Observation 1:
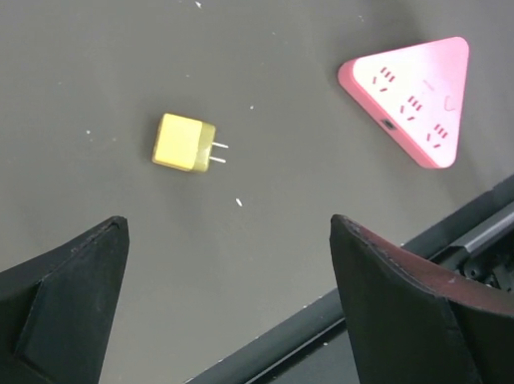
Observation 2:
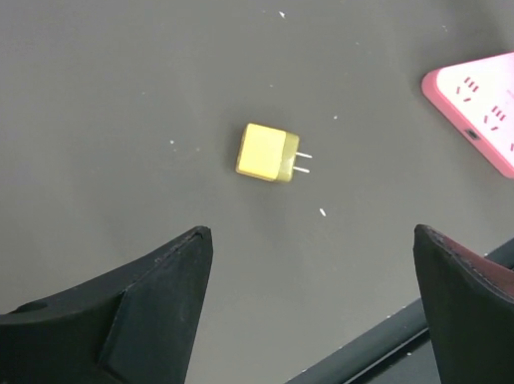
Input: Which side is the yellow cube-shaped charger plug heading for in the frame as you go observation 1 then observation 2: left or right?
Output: Right.
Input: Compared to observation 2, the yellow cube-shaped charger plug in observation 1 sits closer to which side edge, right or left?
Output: Left.
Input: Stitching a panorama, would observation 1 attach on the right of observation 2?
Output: Yes.
